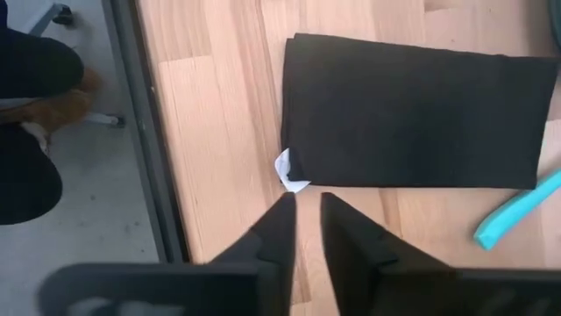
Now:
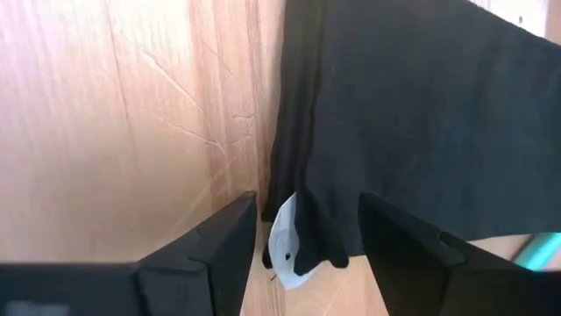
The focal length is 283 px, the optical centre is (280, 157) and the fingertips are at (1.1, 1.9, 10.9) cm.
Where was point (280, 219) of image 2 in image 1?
[282, 155]
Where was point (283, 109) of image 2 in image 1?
[284, 107]
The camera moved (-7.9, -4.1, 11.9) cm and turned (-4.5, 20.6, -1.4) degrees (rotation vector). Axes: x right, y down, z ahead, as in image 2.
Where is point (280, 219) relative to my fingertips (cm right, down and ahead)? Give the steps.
Same point in image 1: (282, 155)
Lens distortion: small
With the camera's turn undone = (282, 155) rotated by (4.5, -20.6, 1.4) degrees = (176, 130)
Parallax in x = 176 - 280 = -104 px
Pixels from centre = 176 - 280 = -104 px
Depth = (focal length × move right - pixels from centre × move ahead) / parallax = (283 × (-7.9) - (-104) × 11.9) / (-104) = (-2235.7 - (-1237.6)) / (-104) = -998.1 / (-104) = 9.6 cm
Right of the camera = (x - centre x) × depth / focal length = (280 - 280) × 9.6 / 283 = 0.0 cm
Down from the camera = (y - centre y) × depth / focal length = (219 - 157) × 9.6 / 283 = 2.1 cm
From the fingertips = (right, down, depth) - fingertips = (0.0, 2.1, 9.6) - (1.1, 1.9, 10.9) = (-1.1, 0.2, -1.3) cm
Between the fingers? yes
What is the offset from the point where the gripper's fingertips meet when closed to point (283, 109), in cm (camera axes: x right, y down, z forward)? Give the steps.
Same point in image 1: (284, 107)
Lens distortion: small
With the camera's turn undone = (284, 107) rotated by (4.5, -20.6, 1.4) degrees = (179, 78)
Parallax in x = 179 - 283 = -104 px
Pixels from centre = 179 - 280 = -101 px
Depth = (focal length × move right - pixels from centre × move ahead) / parallax = (283 × (-7.9) - (-101) × 11.9) / (-104) = (-2235.7 - (-1201.9)) / (-104) = -1033.8 / (-104) = 9.9 cm
Right of the camera = (x - centre x) × depth / focal length = (283 - 280) × 9.9 / 283 = 0.1 cm
Down from the camera = (y - centre y) × depth / focal length = (109 - 157) × 9.9 / 283 = -1.7 cm
From the fingertips = (right, down, depth) - fingertips = (0.1, -1.7, 9.9) - (1.1, 1.9, 10.9) = (-1.0, -3.6, -1.0) cm
Between the fingers? no
